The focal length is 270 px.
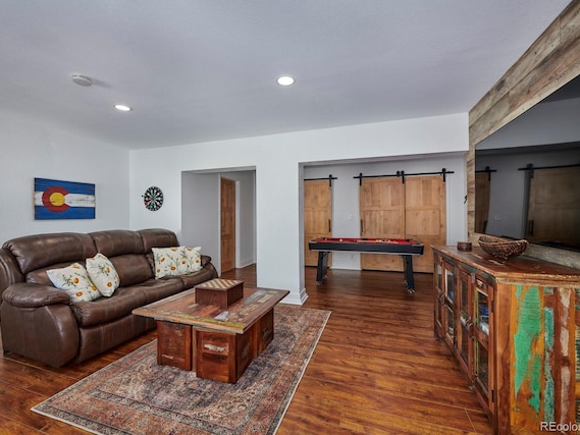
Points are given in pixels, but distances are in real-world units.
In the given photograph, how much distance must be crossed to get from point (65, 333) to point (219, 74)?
2468 millimetres

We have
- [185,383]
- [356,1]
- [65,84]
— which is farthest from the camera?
[65,84]

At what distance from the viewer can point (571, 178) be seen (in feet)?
4.90

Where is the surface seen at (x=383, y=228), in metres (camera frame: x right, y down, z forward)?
(2.01, 0.24, 5.89)

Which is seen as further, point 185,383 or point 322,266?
point 322,266

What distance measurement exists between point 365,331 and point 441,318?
77cm

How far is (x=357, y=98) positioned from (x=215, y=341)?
260 cm

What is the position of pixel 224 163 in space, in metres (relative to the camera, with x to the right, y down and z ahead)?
(-1.06, -0.87, 4.29)

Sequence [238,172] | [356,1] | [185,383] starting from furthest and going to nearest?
1. [238,172]
2. [185,383]
3. [356,1]

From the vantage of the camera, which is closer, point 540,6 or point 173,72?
point 540,6

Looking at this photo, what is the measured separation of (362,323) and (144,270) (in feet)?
9.31

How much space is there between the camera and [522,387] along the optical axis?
1.43 metres

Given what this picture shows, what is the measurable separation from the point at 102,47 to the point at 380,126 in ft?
9.84

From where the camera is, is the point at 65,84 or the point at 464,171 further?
the point at 464,171

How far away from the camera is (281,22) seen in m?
1.65

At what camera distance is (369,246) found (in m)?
4.50

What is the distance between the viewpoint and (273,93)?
263 centimetres

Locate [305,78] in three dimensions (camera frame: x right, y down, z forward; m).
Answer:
(0.13, -1.21, 2.36)

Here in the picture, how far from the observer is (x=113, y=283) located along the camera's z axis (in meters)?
2.82

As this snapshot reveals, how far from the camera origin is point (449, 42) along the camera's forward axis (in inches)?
74.5

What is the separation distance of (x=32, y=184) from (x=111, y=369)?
2874 millimetres

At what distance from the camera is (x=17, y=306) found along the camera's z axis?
7.09ft

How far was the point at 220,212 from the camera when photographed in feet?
19.2
